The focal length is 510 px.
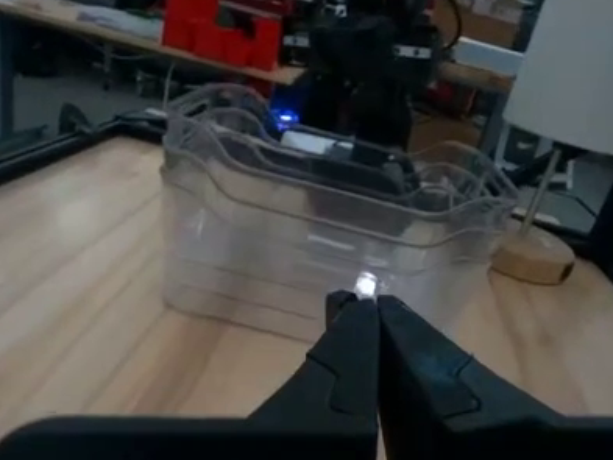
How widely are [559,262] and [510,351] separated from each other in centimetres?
21.0

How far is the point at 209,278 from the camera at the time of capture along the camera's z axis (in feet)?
1.253

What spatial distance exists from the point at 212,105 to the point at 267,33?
1.921m

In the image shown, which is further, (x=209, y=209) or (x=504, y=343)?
(x=504, y=343)

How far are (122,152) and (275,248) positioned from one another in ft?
1.334

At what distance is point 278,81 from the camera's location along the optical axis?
2217 millimetres

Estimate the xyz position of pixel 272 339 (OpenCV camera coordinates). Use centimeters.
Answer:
(-2.6, 8.4, 39.0)

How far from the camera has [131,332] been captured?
1.178ft

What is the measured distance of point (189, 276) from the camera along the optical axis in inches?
15.13

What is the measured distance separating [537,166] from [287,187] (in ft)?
1.558

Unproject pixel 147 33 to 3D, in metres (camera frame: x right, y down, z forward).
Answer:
(-0.733, -0.909, 2.384)

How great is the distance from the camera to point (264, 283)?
0.377 meters

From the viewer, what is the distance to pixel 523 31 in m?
2.419

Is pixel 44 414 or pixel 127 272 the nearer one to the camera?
pixel 44 414

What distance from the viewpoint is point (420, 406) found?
69 mm

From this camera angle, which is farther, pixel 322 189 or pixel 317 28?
pixel 317 28

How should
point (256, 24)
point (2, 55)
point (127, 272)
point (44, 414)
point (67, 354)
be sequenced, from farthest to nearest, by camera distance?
point (2, 55) > point (256, 24) > point (127, 272) > point (67, 354) > point (44, 414)

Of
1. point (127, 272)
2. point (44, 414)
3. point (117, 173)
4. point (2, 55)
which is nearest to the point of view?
point (44, 414)

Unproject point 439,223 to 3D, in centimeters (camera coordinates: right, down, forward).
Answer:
(9.0, -0.4, 33.9)

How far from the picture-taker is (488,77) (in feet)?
7.267

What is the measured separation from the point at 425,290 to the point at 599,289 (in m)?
0.398

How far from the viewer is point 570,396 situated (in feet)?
1.331

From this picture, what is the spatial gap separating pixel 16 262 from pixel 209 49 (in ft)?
6.796
